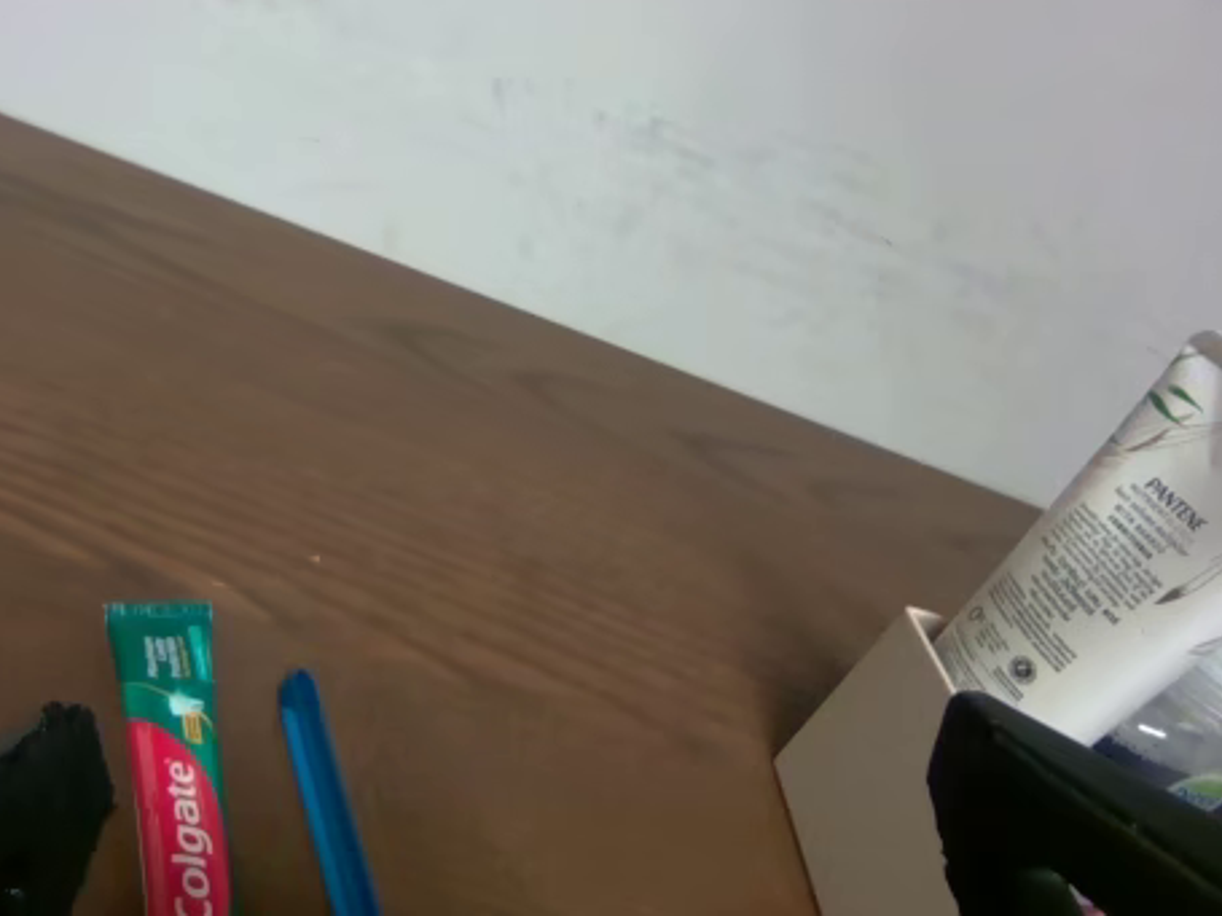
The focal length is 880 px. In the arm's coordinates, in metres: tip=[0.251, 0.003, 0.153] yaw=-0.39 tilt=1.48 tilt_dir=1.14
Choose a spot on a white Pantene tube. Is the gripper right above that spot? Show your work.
White Pantene tube: at (1199, 522)
Going straight down, the gripper lands: below the picture
Gap right in the picture: about 0.208 m
Gap up in the picture: about 0.130 m
Picture right, in the arm's axes = (cos(yaw), sin(yaw)) = (cos(-0.39), sin(-0.39)) = (0.925, -0.380)
Picture up, in the arm's axes = (-sin(yaw), cos(yaw)) = (0.380, 0.925)
Move = gap right * picture right + gap up * picture up = 0.208 * (0.925, -0.380) + 0.130 * (0.380, 0.925) = (0.242, 0.041) m
Goal = tip + move = (0.251, 0.003) + (0.242, 0.041) = (0.493, 0.044) m
Distance to move = sqrt(0.242^2 + 0.041^2) = 0.245 m
Lined up (within 0.02 m)? 0.245 >= 0.02, so no
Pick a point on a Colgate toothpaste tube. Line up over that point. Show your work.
Colgate toothpaste tube: at (159, 632)
Going straight down, the gripper lands: below the picture
Gap right in the picture: about -0.054 m
Gap up in the picture: about 0.143 m
Picture right, in the arm's axes = (cos(yaw), sin(yaw)) = (cos(-0.39), sin(-0.39)) = (0.925, -0.380)
Picture up, in the arm's axes = (-sin(yaw), cos(yaw)) = (0.380, 0.925)
Move = gap right * picture right + gap up * picture up = -0.054 * (0.925, -0.380) + 0.143 * (0.380, 0.925) = (0.004, 0.153) m
Goal = tip + move = (0.251, 0.003) + (0.004, 0.153) = (0.255, 0.156) m
Distance to move = sqrt(0.004^2 + 0.153^2) = 0.153 m
Lined up to begin with (within 0.02 m)? 0.153 >= 0.02, so no
